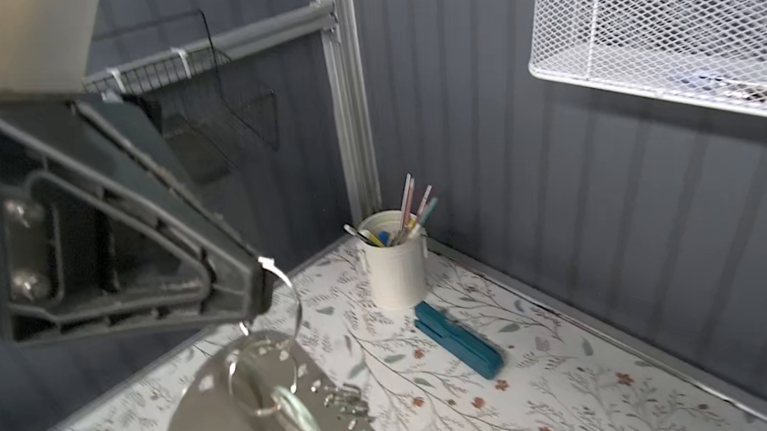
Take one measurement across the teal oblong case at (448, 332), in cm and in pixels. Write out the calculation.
True size ≈ 14.3 cm
Opposite edges: (414, 307), (500, 370)
Size in the image = √((500 − 414)² + (370 − 307)²) = 107 px
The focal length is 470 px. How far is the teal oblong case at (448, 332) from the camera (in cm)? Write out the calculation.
Distance from the camera = focal length × true size / size in the image = 470 × 14.3 / 107 = 62.8 cm
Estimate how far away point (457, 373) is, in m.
0.627
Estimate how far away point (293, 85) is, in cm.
80.6
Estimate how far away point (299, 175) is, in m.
0.873
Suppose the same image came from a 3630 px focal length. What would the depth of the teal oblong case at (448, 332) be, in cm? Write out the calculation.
Distance from the camera = focal length × true size / size in the image = 3630 × 14.3 / 107 = 485.1 cm
